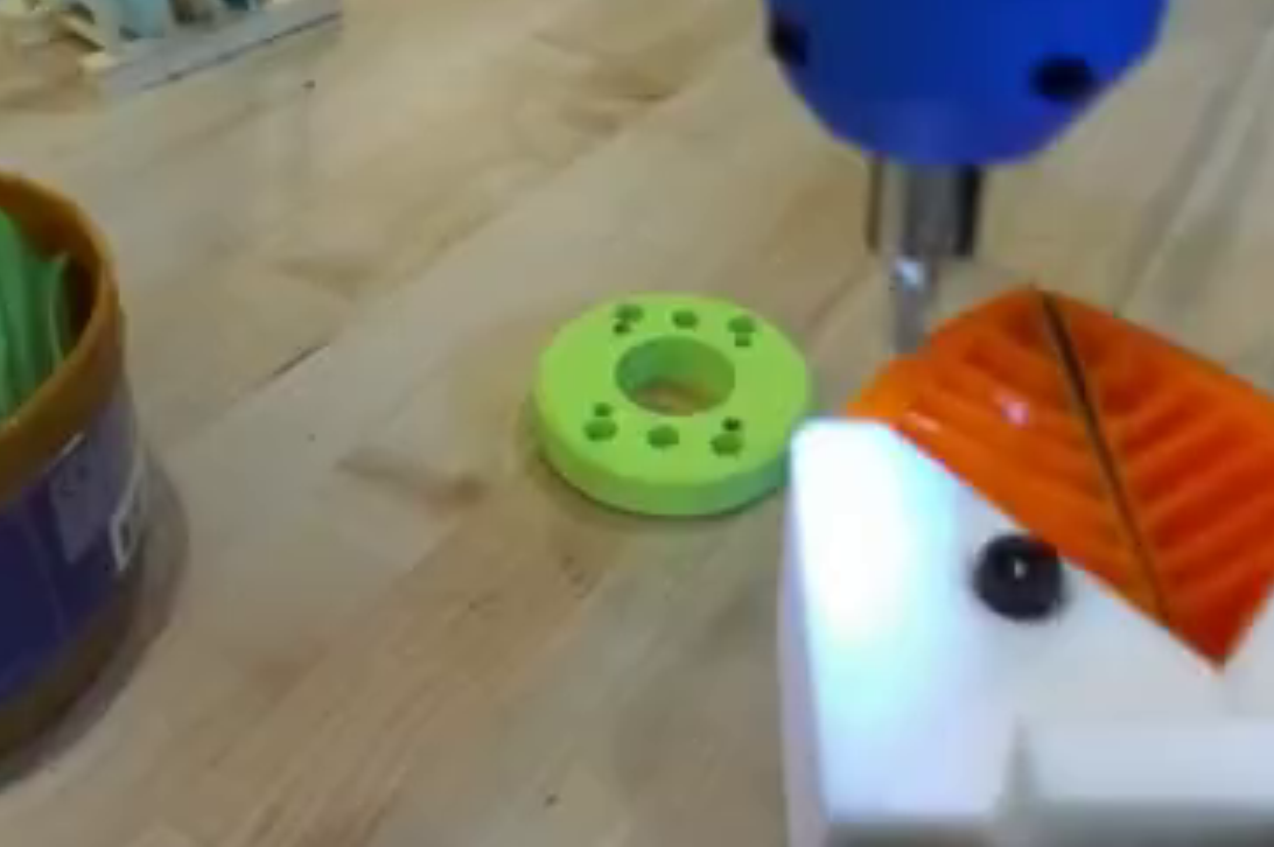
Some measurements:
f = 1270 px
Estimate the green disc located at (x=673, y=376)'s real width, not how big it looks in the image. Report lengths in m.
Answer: Roughly 0.084 m
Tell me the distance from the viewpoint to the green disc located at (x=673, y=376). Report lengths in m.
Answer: Roughly 0.421 m
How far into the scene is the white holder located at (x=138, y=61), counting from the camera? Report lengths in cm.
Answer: Roughly 55.8 cm
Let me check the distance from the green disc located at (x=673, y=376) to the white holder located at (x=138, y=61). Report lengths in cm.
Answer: Roughly 30.5 cm
